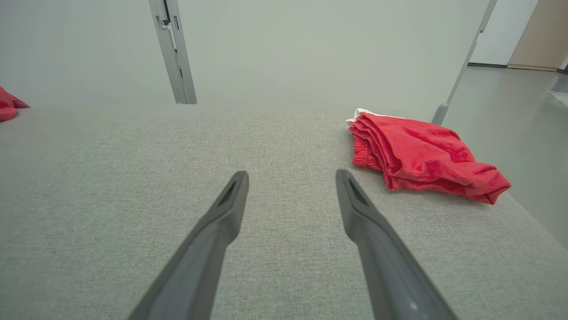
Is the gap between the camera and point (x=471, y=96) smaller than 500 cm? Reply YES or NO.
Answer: YES
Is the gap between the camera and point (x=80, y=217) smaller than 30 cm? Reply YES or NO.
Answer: YES
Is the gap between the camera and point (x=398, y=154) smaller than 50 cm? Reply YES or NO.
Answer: YES
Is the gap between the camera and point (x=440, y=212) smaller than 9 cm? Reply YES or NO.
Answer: NO
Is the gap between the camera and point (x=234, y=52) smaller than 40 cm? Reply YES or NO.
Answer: NO
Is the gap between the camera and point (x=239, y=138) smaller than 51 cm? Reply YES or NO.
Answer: YES
